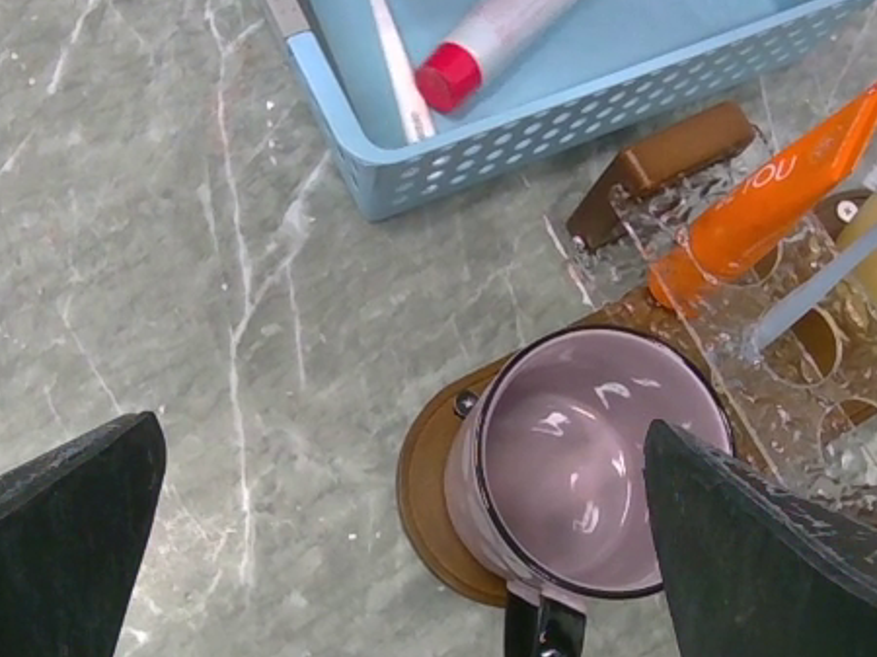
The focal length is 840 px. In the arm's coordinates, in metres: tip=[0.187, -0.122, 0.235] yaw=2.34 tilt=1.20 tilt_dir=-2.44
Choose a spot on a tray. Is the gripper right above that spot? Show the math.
Tray: pixel (429, 490)
Spot straight below the gripper: (330, 535)
Error right in the picture ≈ 0.038 m
Error up in the picture ≈ 0.016 m
Picture right, in the arm's axes = (cos(yaw), sin(yaw)) = (cos(2.34), sin(2.34)) = (-0.696, 0.718)
Picture up, in the arm's axes = (-sin(yaw), cos(yaw)) = (-0.718, -0.696)
Move = error right × picture right + error up × picture up = 0.038 × (-0.696, 0.718) + 0.016 × (-0.718, -0.696) = (-0.038, 0.016) m
New position = tip + move = (0.187, -0.122) + (-0.038, 0.016) = (0.149, -0.106) m
Length of the move = √((-0.038)² + 0.016²) = 0.041 m
Lined up (within 0.02 m)? 0.041 ≥ 0.02, so no
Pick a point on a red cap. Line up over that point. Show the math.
Red cap: pixel (449, 77)
Spot straight below the gripper: (330, 535)
Error right in the picture ≈ 0.044 m
Error up in the picture ≈ 0.209 m
Picture right, in the arm's axes = (cos(yaw), sin(yaw)) = (cos(2.34), sin(2.34)) = (-0.696, 0.718)
Picture up, in the arm's axes = (-sin(yaw), cos(yaw)) = (-0.718, -0.696)
Move = error right × picture right + error up × picture up = 0.044 × (-0.696, 0.718) + 0.209 × (-0.718, -0.696) = (-0.181, -0.114) m
New position = tip + move = (0.187, -0.122) + (-0.181, -0.114) = (0.006, -0.236) m
Length of the move = √((-0.181)² + (-0.114)²) = 0.214 m
Lined up before moving (within 0.02 m)? 0.214 ≥ 0.02, so no
